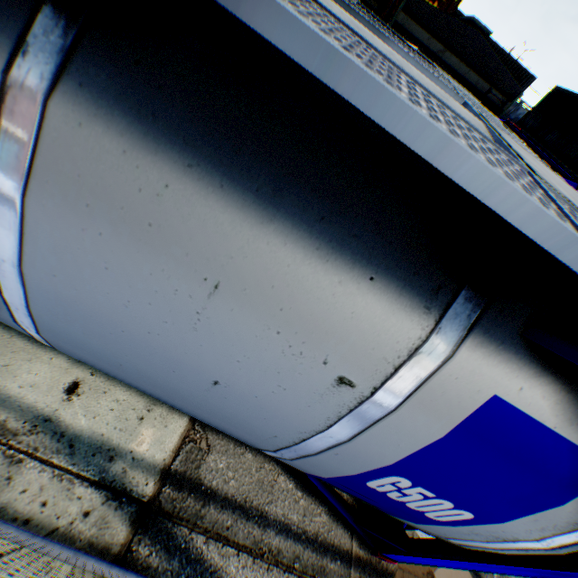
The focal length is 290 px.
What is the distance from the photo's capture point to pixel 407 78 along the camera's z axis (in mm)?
1017

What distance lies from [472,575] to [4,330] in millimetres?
5403

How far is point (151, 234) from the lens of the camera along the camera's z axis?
3.34 ft

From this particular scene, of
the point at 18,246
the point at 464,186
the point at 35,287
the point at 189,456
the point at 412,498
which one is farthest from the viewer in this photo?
the point at 189,456

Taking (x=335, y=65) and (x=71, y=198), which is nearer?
(x=335, y=65)

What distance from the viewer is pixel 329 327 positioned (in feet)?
3.66

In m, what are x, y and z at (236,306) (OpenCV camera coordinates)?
(-0.20, 0.07, 1.11)

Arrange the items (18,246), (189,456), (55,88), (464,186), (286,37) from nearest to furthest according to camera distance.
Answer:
(286,37)
(464,186)
(55,88)
(18,246)
(189,456)

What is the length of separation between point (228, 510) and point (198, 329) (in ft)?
7.31

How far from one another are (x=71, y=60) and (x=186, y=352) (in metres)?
1.07

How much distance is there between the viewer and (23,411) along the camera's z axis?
2.27 m

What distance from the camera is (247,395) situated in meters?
1.38

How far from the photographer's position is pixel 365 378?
1.20 metres

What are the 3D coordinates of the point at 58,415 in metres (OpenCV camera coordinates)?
(-1.88, 1.03, 2.35)

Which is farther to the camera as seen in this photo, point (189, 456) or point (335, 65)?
point (189, 456)

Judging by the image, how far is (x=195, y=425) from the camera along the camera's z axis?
2.78m

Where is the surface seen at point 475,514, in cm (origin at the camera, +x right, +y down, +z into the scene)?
(103, 124, 159)

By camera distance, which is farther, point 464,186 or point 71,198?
point 71,198

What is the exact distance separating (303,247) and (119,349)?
3.47 ft

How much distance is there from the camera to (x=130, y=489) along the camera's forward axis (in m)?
2.30

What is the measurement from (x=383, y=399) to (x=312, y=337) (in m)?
0.43

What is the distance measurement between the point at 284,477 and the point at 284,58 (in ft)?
10.8

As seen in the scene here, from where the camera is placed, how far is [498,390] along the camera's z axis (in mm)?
1177
